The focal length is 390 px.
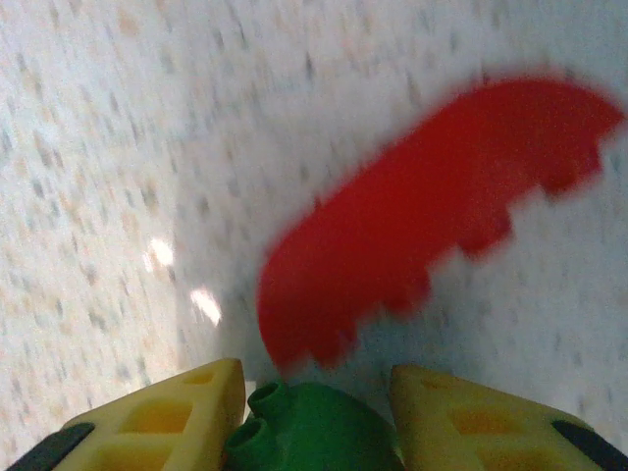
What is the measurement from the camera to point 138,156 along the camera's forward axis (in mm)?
93

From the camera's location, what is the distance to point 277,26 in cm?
8.5

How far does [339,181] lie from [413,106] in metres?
0.023

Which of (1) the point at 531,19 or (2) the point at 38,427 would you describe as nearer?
(1) the point at 531,19

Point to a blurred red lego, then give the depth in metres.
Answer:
[432,217], 0.057 metres

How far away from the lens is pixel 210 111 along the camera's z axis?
0.294ft

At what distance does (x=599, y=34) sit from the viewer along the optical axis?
0.077m

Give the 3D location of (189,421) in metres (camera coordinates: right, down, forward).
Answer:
(-0.021, 0.031, 0.064)

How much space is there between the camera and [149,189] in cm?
9.4

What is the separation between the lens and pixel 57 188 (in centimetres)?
9.7

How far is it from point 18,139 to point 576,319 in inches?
5.59

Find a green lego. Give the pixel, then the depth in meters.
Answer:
[314,432], 0.077 meters

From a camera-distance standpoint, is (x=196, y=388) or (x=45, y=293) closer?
(x=196, y=388)

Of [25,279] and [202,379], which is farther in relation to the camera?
[25,279]

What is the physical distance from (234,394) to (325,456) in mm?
22

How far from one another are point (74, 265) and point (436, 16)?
0.347 ft

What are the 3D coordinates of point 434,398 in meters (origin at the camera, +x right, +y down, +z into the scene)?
(0.022, 0.030, 0.071)

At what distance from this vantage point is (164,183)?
9.4 cm

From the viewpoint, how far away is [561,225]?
8.4 cm
